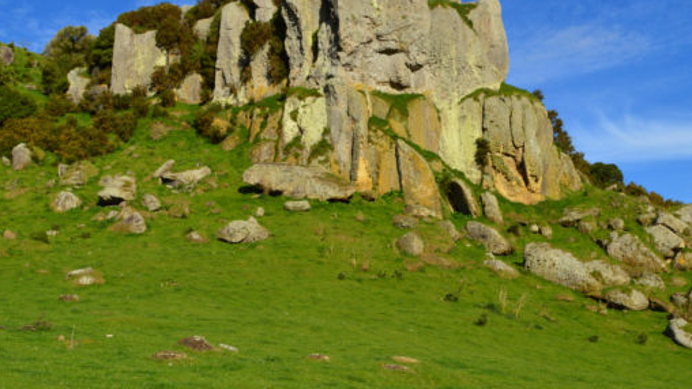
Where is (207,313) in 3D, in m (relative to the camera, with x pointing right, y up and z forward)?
(-10.24, -8.91, 43.98)

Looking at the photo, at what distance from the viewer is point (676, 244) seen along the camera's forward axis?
74.6 metres

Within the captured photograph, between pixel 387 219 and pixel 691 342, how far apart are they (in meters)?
36.0

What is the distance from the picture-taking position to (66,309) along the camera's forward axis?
41372 mm

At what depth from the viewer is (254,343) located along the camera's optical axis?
1403 inches

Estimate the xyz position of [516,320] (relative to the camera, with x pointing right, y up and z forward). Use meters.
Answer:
(16.73, -12.29, 54.50)

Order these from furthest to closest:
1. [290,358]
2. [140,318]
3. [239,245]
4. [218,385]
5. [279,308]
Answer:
[239,245] → [279,308] → [140,318] → [290,358] → [218,385]

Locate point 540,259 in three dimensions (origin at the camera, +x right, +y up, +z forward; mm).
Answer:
(23469, -7826, 66920)

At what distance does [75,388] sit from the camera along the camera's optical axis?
72.1 feet

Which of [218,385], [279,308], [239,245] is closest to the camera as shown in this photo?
[218,385]

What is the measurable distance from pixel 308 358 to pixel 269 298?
18551 millimetres

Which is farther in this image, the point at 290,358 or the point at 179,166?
the point at 179,166

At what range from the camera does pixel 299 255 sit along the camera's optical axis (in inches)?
2411

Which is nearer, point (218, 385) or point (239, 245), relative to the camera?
point (218, 385)

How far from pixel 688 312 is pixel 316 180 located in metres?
46.6

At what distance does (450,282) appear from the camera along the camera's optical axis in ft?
199

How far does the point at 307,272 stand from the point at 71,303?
21.5 metres

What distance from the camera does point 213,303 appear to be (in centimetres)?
4763

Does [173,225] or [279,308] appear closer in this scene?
[279,308]

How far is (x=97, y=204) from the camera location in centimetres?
7013

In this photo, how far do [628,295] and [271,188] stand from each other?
44.7 m

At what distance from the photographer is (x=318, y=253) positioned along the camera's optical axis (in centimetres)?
6210

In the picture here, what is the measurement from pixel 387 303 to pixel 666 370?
24.5 metres
